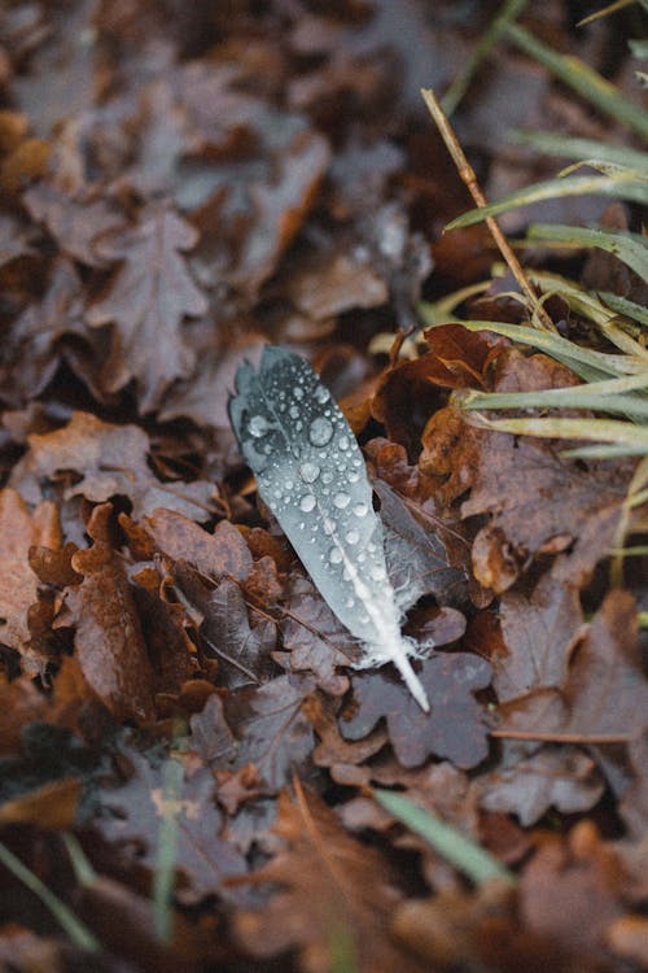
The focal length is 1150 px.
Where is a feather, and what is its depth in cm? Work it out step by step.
Position in the image: (323, 501)
Edges: (263, 353), (424, 708)
Size in pixels = sqrt((424 - 263)^2 + (708 - 353)^2) = 390 px
True size: about 12.6 cm
Distance from the camera = focal length * true size / size in pixels = 1150 * 12.6 / 390 = 37.2 cm
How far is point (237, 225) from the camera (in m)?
0.50
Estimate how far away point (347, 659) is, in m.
0.35
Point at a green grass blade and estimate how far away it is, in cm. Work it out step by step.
Position in the image: (167, 850)
Edges: (161, 938), (174, 760)
Size in pixels = sqrt((174 - 161)^2 + (938 - 760)^2) = 178 px
True size: about 4.7 cm
Distance from the camera = focal length * true size / size in pixels = 1150 * 4.7 / 178 = 30.4 cm
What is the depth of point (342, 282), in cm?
48.9
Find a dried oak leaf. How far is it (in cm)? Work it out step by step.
Position in the image: (520, 479)
Edges: (497, 360), (554, 552)
Size in pixels = sqrt((554 - 497)^2 + (552 - 360)^2) = 200 px
True size: about 6.0 cm
Distance from the camera = focal length * true size / size in pixels = 1150 * 6.0 / 200 = 34.5 cm
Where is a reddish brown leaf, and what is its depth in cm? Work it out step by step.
Position in the image: (110, 625)
Edges: (95, 509), (128, 719)
Size in pixels = sqrt((128 - 95)^2 + (719 - 509)^2) = 213 px
True size: about 6.6 cm
Distance from the camera = focal length * true size / size in pixels = 1150 * 6.6 / 213 = 35.6 cm
